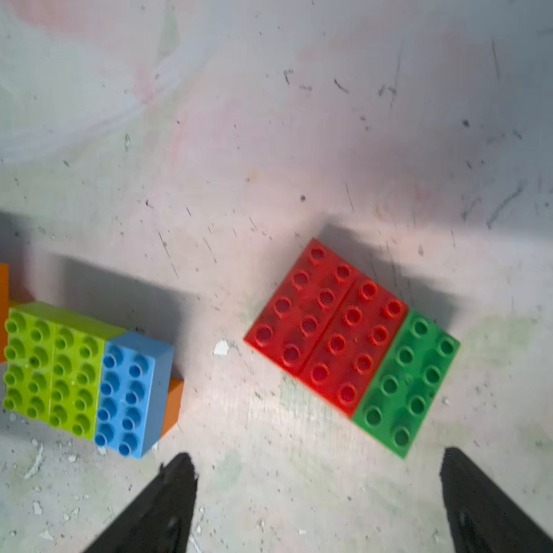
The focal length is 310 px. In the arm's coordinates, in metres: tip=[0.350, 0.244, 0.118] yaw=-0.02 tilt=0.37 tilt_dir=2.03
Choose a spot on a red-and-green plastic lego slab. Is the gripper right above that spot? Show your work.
Red-and-green plastic lego slab: pixel (352, 345)
Spot straight below the gripper: (333, 376)
Error right in the picture ≈ 0.008 m
Error up in the picture ≈ 0.012 m
Picture right, in the arm's axes = (cos(yaw), sin(yaw)) = (cos(-0.02), sin(-0.02)) = (1.000, -0.020)
Picture up, in the arm's axes = (-sin(yaw), cos(yaw)) = (0.020, 1.000)
Move = error right * picture right + error up * picture up = 0.008 * (1.000, -0.020) + 0.012 * (0.020, 1.000) = (0.008, 0.012) m
Target = tip + move = (0.350, 0.244) + (0.008, 0.012) = (0.358, 0.256) m
Length of the move = sqrt(0.008^2 + 0.012^2) = 0.014 m
Lined up (within 0.02 m)? 0.014 < 0.02, so yes
